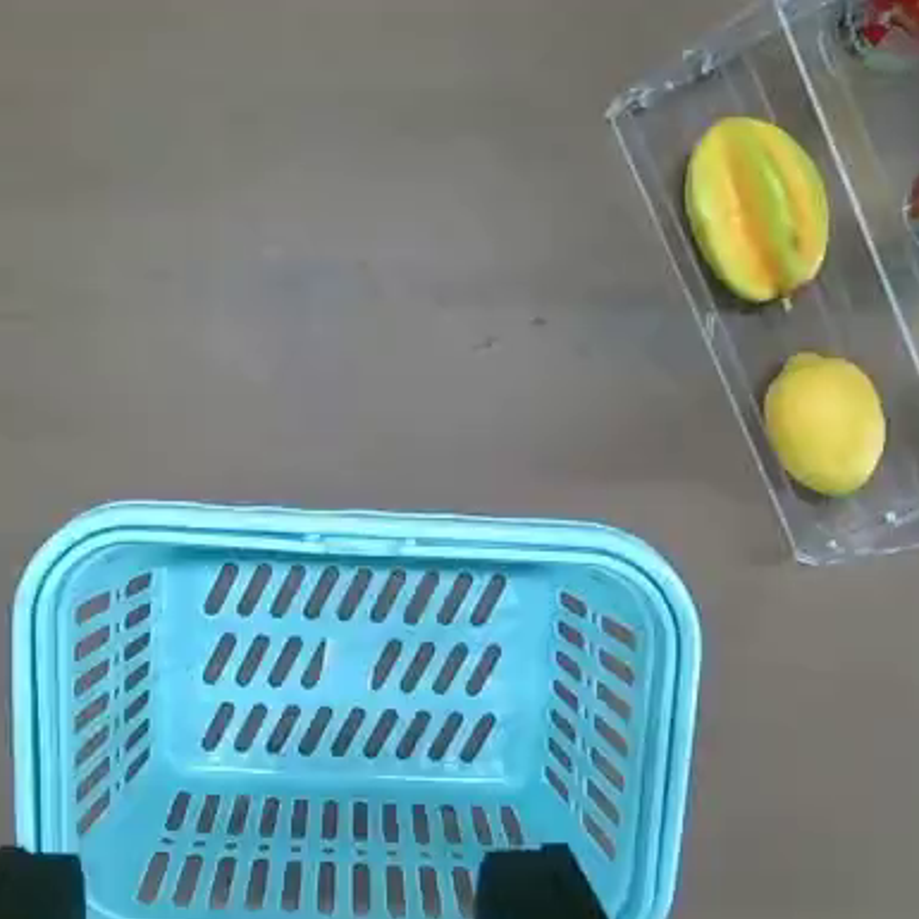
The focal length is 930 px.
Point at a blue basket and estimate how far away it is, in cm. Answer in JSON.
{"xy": [349, 736], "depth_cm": 62.2}
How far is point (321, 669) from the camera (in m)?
0.615
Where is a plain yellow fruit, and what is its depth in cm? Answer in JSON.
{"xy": [822, 421], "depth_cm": 53.3}
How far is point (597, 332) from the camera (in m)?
0.579
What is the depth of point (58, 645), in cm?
44.2
